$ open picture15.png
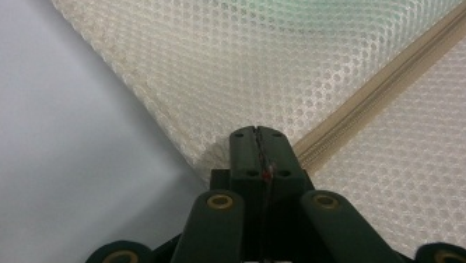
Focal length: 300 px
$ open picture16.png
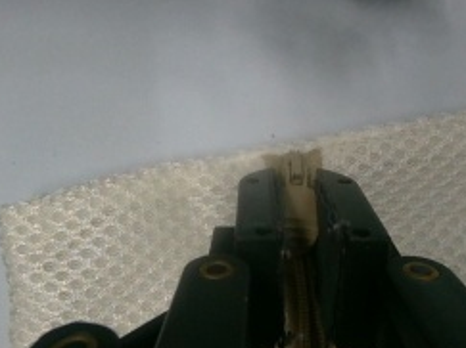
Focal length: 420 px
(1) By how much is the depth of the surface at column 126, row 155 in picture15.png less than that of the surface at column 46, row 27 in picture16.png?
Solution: 0.031 meters.
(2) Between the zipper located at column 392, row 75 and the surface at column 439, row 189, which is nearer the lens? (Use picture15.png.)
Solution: The surface at column 439, row 189.
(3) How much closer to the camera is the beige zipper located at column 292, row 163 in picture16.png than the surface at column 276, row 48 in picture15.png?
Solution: 0.023 meters.
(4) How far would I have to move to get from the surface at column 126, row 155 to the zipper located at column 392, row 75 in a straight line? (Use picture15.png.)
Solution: 0.114 meters.
